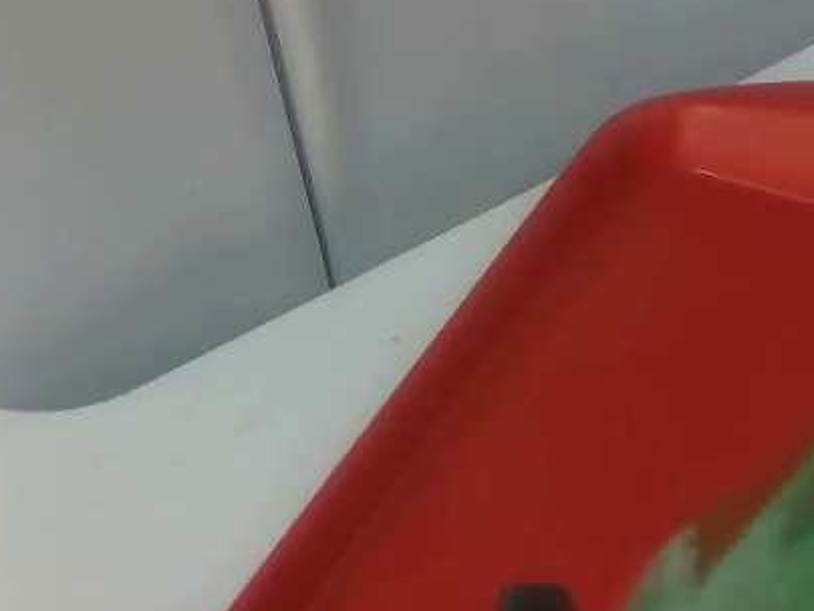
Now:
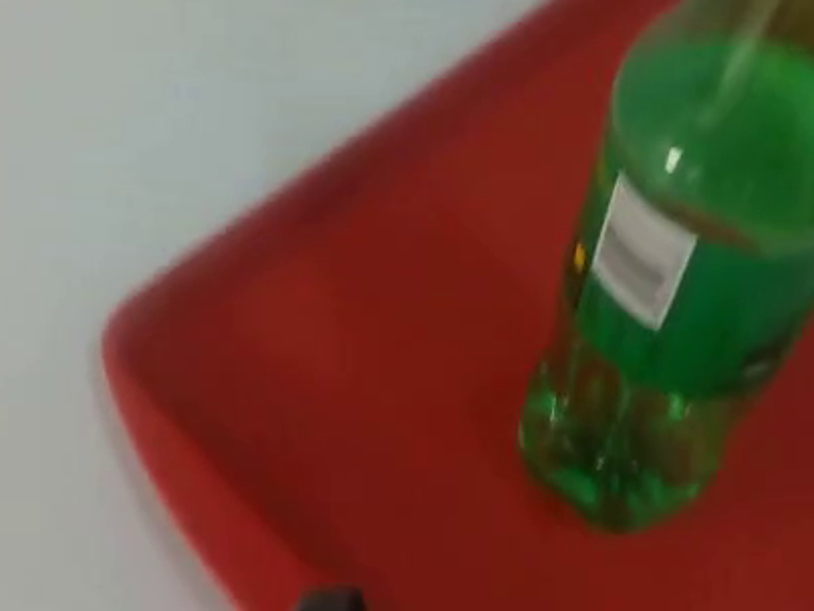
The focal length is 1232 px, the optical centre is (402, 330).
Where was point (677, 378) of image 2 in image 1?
out of view
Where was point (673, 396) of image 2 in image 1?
out of view
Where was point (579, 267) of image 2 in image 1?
out of view
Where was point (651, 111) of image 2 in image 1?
out of view
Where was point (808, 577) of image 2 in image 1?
out of view
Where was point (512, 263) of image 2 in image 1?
out of view
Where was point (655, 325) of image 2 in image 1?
out of view
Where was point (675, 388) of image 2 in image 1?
out of view
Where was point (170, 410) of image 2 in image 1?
out of view
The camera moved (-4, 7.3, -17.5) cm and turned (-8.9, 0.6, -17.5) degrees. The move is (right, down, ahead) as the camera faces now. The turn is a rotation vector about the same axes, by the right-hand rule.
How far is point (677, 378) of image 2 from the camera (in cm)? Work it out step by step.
In image 1: out of view, so can't triangulate
Depth ≈ 31.1 cm
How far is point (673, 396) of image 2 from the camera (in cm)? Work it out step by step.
In image 1: out of view, so can't triangulate
Depth ≈ 32.2 cm
